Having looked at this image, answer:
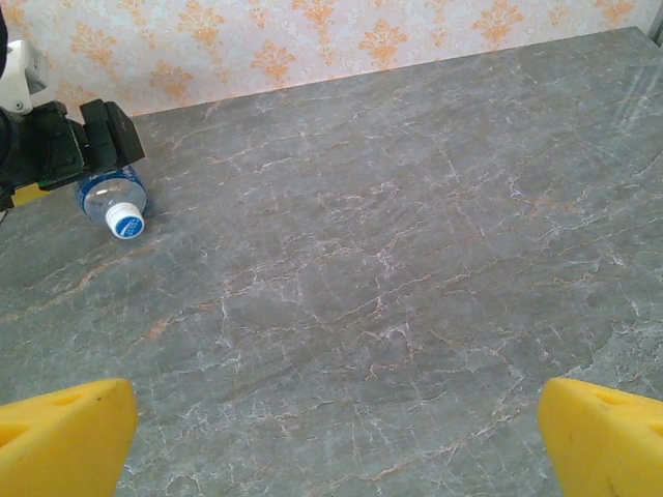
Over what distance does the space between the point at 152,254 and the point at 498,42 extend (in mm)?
489

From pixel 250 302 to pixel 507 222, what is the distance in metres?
0.240

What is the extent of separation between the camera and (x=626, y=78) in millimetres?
448

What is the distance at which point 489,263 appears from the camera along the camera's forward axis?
1.114ft

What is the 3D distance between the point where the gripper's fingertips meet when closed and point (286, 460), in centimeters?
21.8

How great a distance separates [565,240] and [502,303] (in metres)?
0.083

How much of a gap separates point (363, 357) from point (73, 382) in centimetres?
24.6

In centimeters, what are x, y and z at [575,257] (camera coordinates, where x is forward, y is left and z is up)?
(33.0, -19.7, -1.0)

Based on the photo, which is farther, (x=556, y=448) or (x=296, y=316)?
(x=296, y=316)

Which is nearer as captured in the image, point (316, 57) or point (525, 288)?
point (525, 288)

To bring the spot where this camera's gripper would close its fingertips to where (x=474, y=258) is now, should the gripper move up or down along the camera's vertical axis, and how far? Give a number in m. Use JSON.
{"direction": "up", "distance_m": 0.024}

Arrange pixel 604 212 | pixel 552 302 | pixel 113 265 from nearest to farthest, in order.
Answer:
1. pixel 552 302
2. pixel 604 212
3. pixel 113 265

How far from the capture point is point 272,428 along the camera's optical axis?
0.953ft

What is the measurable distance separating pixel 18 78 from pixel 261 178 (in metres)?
0.222

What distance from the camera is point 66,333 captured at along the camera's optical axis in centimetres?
36.9

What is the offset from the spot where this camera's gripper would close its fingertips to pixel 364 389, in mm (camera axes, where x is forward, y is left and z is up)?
(202, -20, -71)

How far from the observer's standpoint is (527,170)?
1.289ft

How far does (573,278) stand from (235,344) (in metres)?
0.278

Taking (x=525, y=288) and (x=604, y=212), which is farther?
(x=604, y=212)

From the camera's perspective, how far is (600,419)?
0.073 m

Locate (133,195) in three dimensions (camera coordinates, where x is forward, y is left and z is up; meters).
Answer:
(0.398, 0.200, 0.049)

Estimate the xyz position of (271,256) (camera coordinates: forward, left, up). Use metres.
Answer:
(0.382, 0.060, -0.011)

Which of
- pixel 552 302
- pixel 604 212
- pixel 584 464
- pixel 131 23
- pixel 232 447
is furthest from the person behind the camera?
pixel 131 23

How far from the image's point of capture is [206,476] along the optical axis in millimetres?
278

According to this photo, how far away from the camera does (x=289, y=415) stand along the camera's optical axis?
294mm

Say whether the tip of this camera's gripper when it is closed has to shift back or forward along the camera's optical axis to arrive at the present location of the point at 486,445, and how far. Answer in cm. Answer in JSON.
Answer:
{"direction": "forward", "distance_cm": 16.8}

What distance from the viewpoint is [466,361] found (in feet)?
0.968
